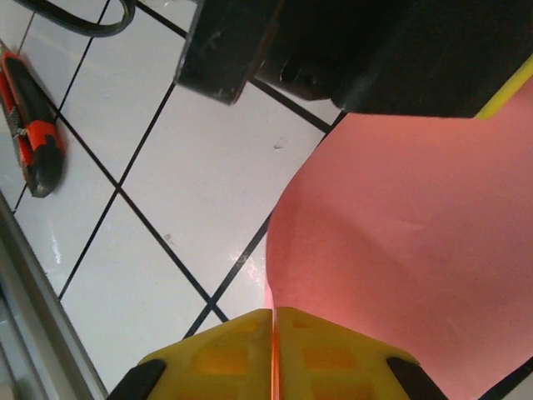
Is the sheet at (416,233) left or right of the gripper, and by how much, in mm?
Should be 52 mm to the right.
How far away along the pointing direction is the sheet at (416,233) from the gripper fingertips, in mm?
About 34 mm.
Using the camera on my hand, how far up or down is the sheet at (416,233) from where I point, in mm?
I'd say 9 mm up.
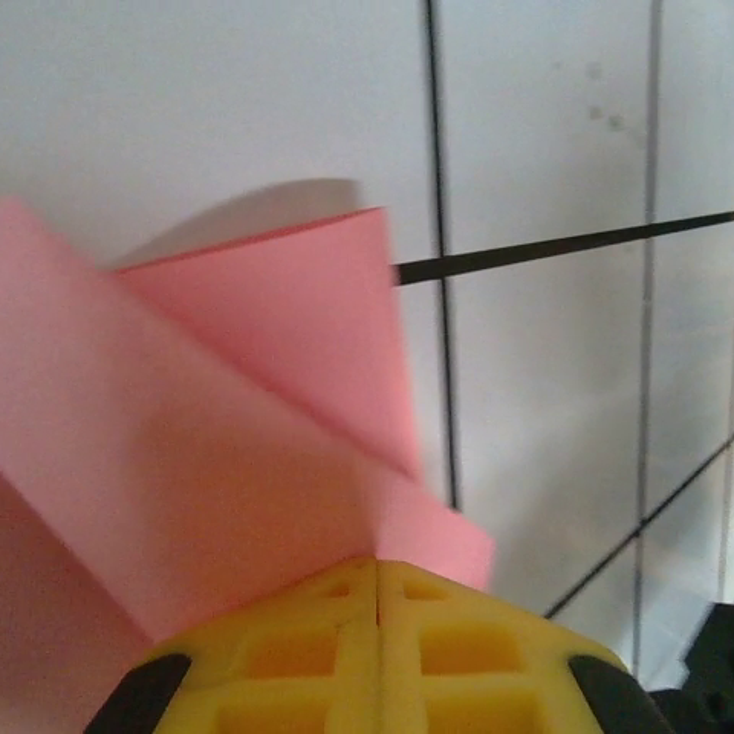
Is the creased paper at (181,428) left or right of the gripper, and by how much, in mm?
Should be 24 mm to the left.
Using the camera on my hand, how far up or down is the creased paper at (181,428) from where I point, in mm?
I'd say 31 mm up.
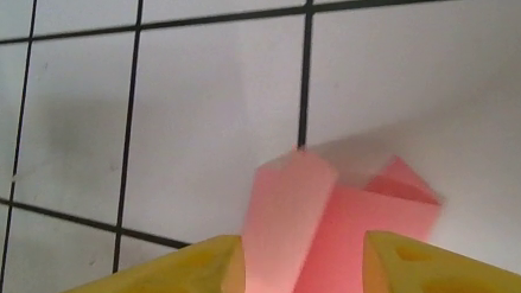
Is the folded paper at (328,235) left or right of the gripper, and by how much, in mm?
Should be 11 mm to the right.
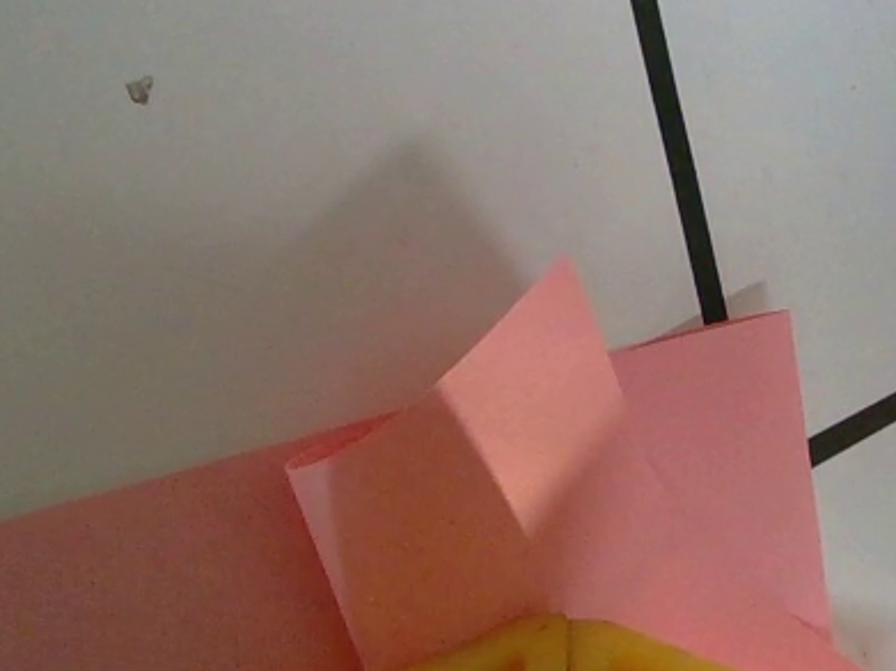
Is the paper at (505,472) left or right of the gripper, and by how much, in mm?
Should be 5 mm to the left.
